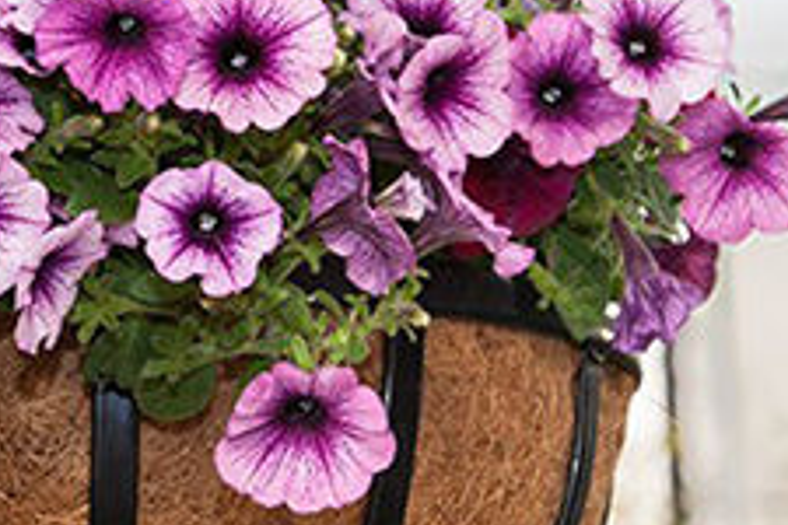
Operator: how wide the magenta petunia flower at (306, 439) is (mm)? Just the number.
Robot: 52
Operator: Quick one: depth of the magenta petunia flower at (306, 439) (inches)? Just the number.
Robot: 39.6
